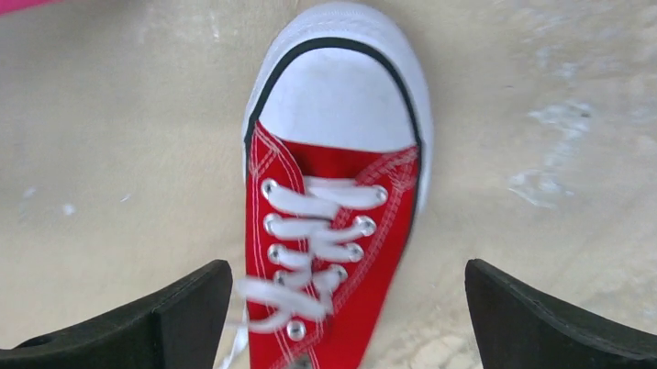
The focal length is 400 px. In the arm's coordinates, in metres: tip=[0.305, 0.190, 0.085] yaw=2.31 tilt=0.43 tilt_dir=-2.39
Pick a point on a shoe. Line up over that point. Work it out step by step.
Shoe: pixel (337, 132)
Going straight down, the gripper lands at: (348, 223)
Gap right in the picture ≈ -0.005 m
Gap up in the picture ≈ 0.042 m
Picture right, in the arm's axes = (cos(yaw), sin(yaw)) = (cos(2.31), sin(2.31)) = (-0.674, 0.739)
Picture up, in the arm's axes = (-sin(yaw), cos(yaw)) = (-0.739, -0.674)
Move = gap right * picture right + gap up * picture up = -0.005 * (-0.674, 0.739) + 0.042 * (-0.739, -0.674) = (-0.028, -0.032) m
Goal = tip + move = (0.305, 0.190) + (-0.028, -0.032) = (0.277, 0.158) m
Distance to move = sqrt((-0.028)^2 + (-0.032)^2) = 0.043 m
Already lined up (within 0.02 m)? 0.043 >= 0.02, so no
